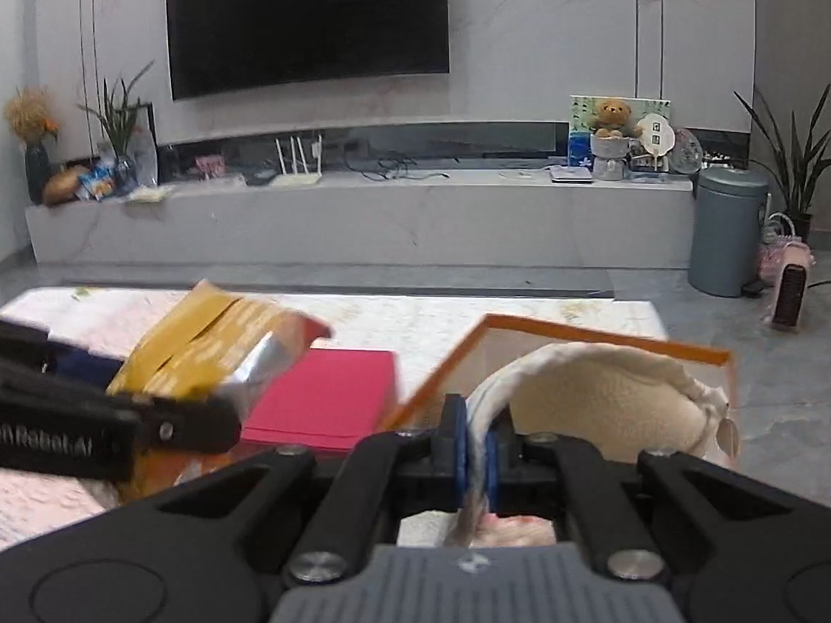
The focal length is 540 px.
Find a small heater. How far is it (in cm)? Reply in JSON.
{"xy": [790, 283], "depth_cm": 129.0}
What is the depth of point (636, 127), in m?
1.76
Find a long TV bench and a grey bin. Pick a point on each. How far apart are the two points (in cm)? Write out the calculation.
Long TV bench: at (357, 221), depth ≈ 179.8 cm
Grey bin: at (728, 228), depth ≈ 149.8 cm
Offset across the image ≈ 116.2 cm
Depth offset = 179.8 − 149.8 = 30.0 cm
Distance = √(offset across the image² + depth offset²) = √(116.2² + 30.0²) = 120.0 cm
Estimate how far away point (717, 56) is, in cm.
167.3
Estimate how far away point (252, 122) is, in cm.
189.7
